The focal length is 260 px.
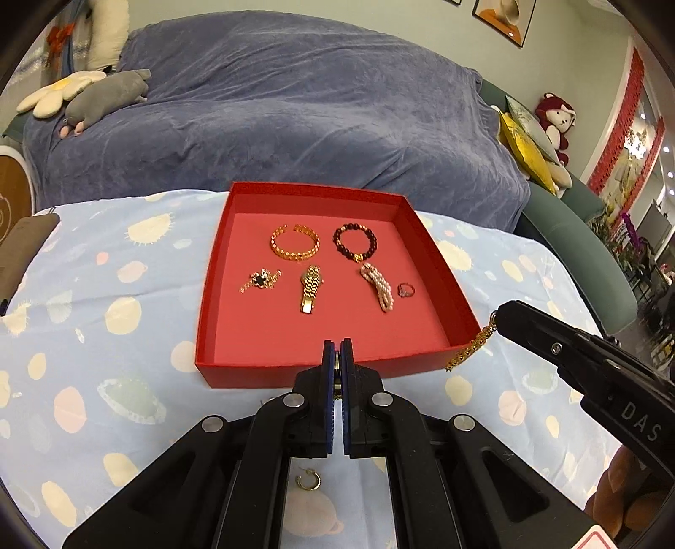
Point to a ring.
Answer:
[406,289]

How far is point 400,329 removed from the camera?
0.264m

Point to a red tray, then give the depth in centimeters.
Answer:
(316, 338), 23.6 centimeters

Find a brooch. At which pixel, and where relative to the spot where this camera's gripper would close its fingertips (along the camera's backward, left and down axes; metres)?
[260,280], offset (-0.129, 0.080, -0.039)

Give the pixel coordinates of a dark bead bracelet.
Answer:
(355, 244)

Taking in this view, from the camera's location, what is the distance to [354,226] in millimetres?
352

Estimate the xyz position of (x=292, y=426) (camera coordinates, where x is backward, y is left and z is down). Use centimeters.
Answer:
(-7.2, 1.4, 4.4)

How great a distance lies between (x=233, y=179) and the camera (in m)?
0.701

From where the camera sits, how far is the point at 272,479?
0.048 metres

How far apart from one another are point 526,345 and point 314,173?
760 mm

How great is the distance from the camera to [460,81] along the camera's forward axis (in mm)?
1050

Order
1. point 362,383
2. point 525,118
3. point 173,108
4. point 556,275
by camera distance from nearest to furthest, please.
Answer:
1. point 362,383
2. point 556,275
3. point 173,108
4. point 525,118

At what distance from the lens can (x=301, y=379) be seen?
9.4 centimetres

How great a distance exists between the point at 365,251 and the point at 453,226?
226 millimetres

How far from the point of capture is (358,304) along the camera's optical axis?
0.895 ft

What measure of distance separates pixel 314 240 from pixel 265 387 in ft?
0.624

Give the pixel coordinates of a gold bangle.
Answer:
(294, 247)

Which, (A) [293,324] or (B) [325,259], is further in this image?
(B) [325,259]

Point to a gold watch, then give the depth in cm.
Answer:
(311, 288), 26.2 cm

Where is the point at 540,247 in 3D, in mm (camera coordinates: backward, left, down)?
(-521, -516, -94)

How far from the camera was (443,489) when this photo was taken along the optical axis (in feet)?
0.140

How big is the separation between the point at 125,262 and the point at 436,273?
36.7cm

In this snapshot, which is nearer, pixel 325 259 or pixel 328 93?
pixel 325 259
